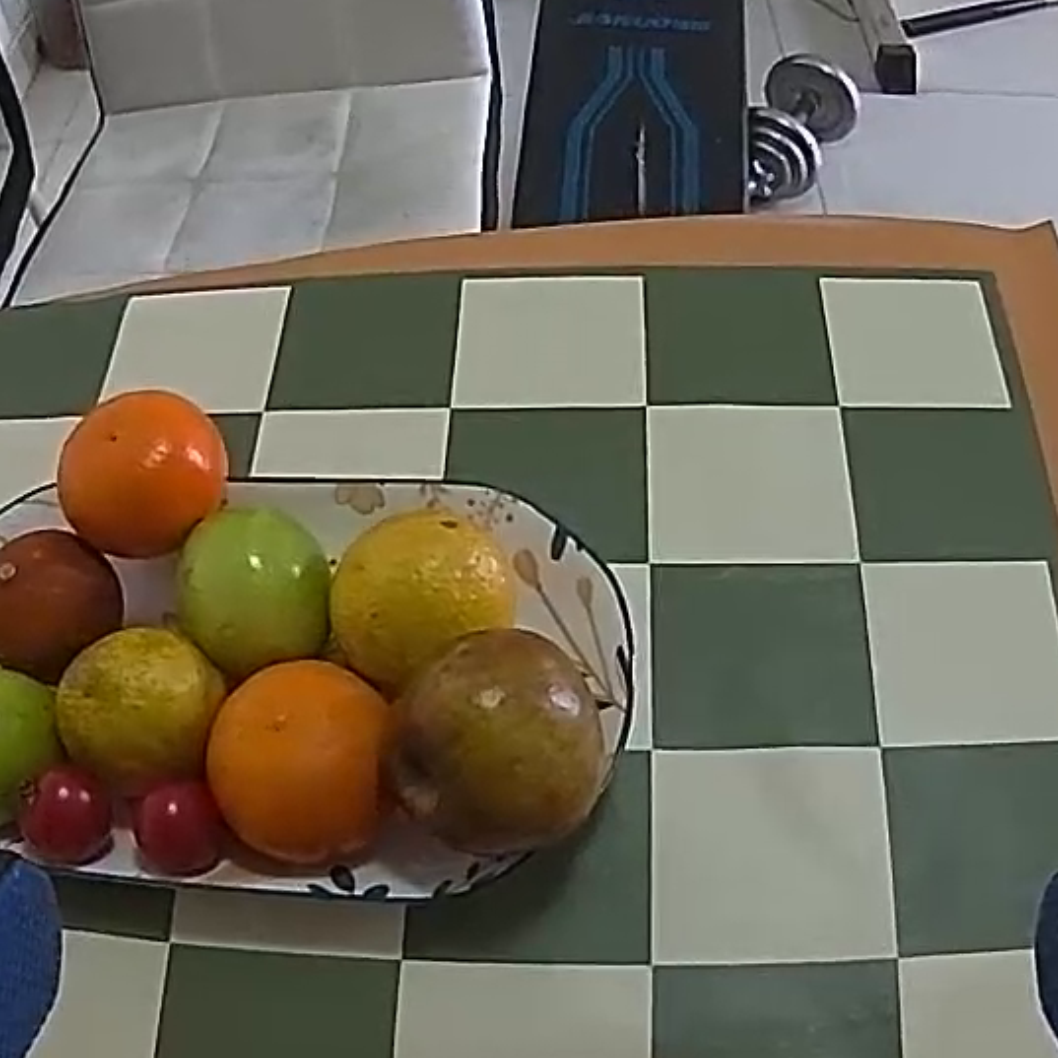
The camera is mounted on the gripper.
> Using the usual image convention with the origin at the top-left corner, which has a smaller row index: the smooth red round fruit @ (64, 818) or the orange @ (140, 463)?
The orange
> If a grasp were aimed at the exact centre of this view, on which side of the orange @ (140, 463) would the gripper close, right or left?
Right
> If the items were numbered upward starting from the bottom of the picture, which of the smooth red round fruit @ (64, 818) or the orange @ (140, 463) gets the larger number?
The orange
